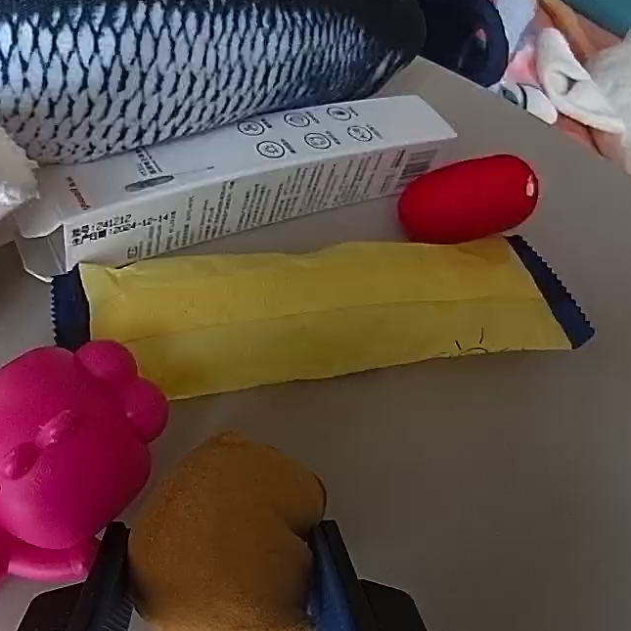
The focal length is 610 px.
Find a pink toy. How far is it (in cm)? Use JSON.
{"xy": [34, 458], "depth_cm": 10.1}
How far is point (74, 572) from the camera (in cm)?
11.1
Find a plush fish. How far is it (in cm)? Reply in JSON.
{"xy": [111, 21], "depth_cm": 11.1}
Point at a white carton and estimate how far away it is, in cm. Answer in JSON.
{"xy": [279, 166], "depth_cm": 16.2}
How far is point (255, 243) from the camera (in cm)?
18.1
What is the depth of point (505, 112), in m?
0.252
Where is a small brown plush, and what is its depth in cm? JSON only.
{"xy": [219, 551], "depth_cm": 10.1}
